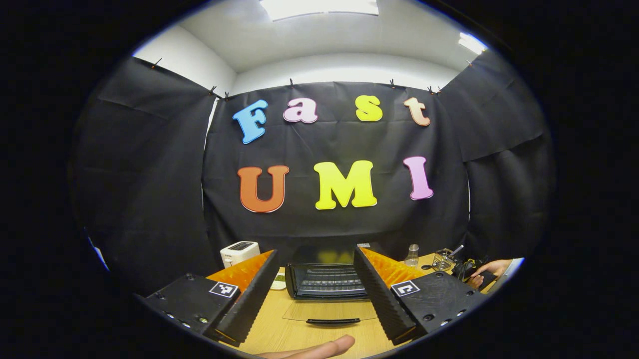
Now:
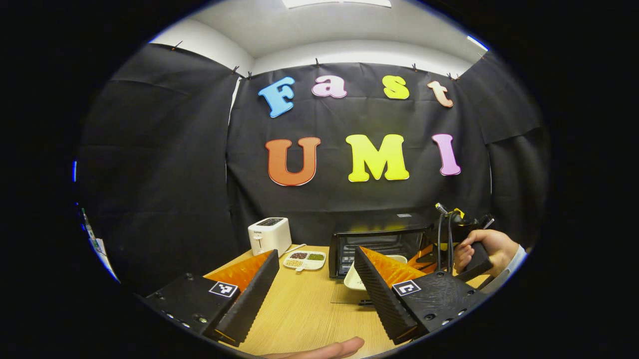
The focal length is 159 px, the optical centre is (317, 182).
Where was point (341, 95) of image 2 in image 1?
[312, 120]
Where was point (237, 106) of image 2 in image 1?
[213, 130]
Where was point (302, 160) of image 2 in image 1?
[271, 188]
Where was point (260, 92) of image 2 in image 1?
[235, 116]
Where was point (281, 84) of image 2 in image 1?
[254, 107]
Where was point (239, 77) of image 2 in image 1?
[217, 97]
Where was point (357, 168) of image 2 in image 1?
[324, 196]
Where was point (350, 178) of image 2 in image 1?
[317, 206]
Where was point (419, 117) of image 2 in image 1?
[391, 139]
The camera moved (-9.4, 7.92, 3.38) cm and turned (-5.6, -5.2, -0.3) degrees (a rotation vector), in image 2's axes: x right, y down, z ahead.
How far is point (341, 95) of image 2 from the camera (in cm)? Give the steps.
In image 1: (312, 120)
Lens distortion: too large to triangulate
Depth ≈ 82.4 cm
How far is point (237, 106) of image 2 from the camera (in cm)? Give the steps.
In image 1: (213, 130)
Lens distortion: too large to triangulate
Depth ≈ 83.0 cm
